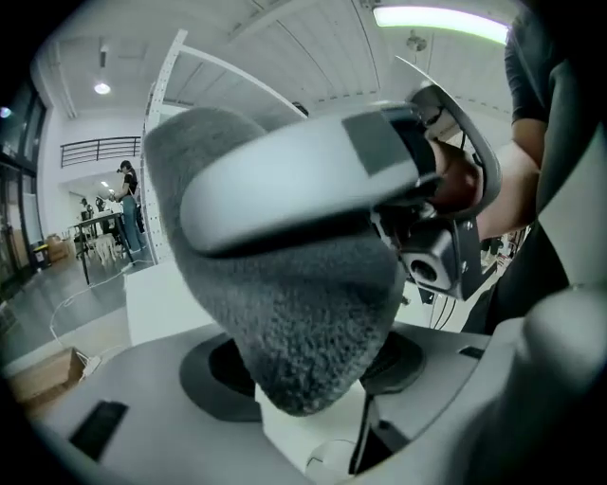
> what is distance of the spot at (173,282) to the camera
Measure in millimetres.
326
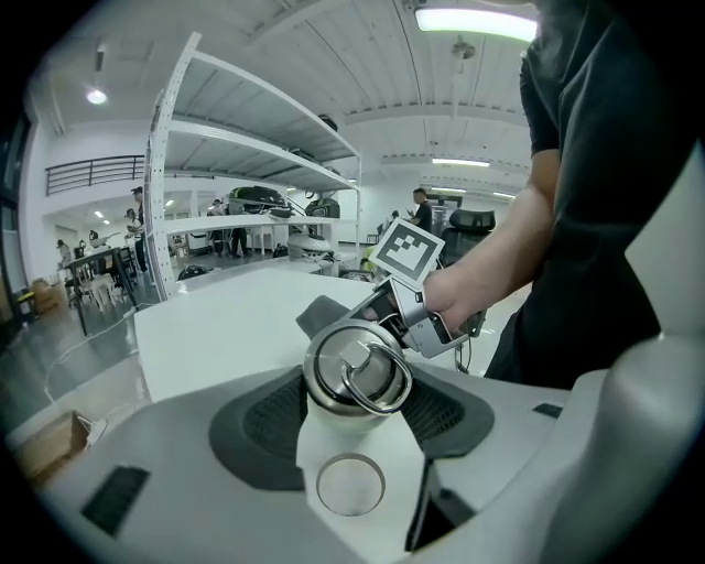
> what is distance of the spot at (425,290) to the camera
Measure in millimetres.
180
